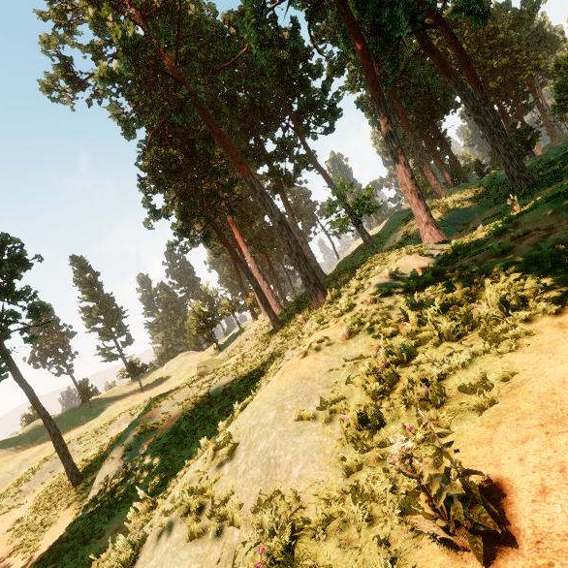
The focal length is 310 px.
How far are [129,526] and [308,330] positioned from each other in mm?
8240

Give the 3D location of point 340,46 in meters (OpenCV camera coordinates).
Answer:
(4.44, -18.51, 24.80)

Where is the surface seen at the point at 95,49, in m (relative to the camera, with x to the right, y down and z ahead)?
(-14.04, -17.39, 23.68)

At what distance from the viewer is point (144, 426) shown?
1877 centimetres

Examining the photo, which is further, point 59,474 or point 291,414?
point 59,474

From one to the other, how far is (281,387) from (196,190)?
24.9m

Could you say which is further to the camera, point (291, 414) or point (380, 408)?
point (291, 414)

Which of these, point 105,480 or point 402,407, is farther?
point 105,480

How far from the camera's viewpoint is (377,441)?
11.5ft

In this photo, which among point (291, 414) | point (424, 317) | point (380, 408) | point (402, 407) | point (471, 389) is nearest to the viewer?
point (471, 389)

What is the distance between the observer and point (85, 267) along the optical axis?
56164 millimetres

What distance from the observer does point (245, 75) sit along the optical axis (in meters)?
31.2

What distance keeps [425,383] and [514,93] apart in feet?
202

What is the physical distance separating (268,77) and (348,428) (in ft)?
110

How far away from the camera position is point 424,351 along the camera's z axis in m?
4.66

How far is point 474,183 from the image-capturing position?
33488 mm

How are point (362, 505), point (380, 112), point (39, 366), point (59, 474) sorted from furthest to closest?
point (39, 366) > point (59, 474) > point (380, 112) > point (362, 505)

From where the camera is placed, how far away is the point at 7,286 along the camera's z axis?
2245cm

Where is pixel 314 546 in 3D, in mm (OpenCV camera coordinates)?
(282, 2415, 2777)

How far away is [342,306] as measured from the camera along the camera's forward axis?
816 centimetres

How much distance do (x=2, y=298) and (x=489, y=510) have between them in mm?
29409

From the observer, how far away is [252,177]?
2202 centimetres

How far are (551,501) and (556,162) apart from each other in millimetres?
30729
